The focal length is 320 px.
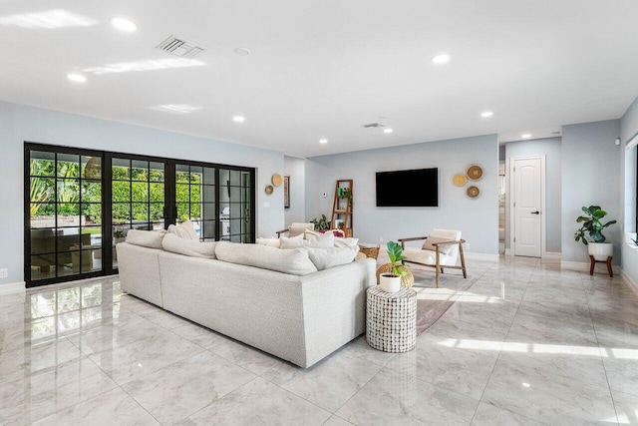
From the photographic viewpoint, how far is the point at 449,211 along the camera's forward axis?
6887 millimetres

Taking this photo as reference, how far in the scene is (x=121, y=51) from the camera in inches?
112

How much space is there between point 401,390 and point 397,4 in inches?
99.2

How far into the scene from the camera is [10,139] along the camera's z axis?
13.9ft

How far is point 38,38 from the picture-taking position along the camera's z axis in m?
2.61

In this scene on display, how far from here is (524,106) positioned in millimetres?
4457

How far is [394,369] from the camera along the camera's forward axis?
87.2 inches

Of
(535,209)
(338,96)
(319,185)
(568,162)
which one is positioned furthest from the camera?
(319,185)

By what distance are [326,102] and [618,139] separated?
4747mm

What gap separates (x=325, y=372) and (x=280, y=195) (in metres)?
6.13

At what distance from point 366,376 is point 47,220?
4997 millimetres

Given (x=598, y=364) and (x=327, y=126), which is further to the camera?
(x=327, y=126)

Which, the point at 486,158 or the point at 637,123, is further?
the point at 486,158

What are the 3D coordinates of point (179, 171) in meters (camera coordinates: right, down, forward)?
(-2.65, -0.80, 6.10)

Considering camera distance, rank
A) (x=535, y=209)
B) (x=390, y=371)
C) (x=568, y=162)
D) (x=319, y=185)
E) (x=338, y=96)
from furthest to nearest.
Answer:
(x=319, y=185) > (x=535, y=209) > (x=568, y=162) > (x=338, y=96) > (x=390, y=371)

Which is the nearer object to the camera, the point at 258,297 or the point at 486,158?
the point at 258,297

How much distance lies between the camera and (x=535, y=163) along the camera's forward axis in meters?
6.84

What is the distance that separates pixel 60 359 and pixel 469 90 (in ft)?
15.5

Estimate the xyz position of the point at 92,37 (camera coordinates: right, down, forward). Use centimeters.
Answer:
(-184, -143, 260)

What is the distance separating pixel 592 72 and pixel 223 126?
502 cm

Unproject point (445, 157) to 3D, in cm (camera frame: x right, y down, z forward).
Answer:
(271, -120, 687)

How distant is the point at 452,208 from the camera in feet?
22.5

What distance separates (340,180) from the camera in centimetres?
859
